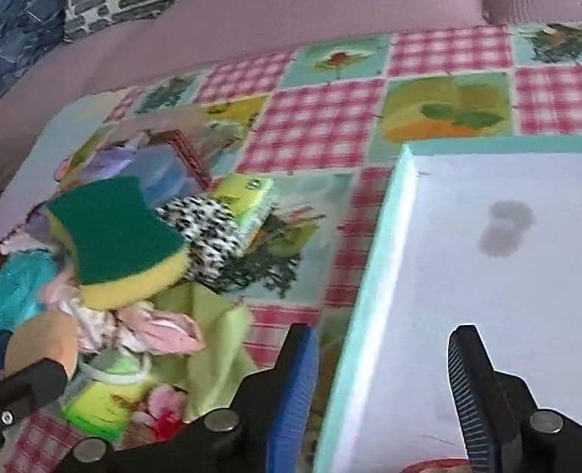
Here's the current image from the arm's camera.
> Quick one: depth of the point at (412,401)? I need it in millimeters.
216 millimeters
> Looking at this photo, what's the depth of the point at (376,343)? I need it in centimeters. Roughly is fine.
24 centimeters
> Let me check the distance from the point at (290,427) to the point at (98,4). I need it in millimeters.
1258 millimeters
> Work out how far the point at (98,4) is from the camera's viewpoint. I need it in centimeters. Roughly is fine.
102 centimeters
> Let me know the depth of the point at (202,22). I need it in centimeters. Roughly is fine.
75 centimeters
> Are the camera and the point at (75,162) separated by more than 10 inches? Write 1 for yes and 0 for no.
1
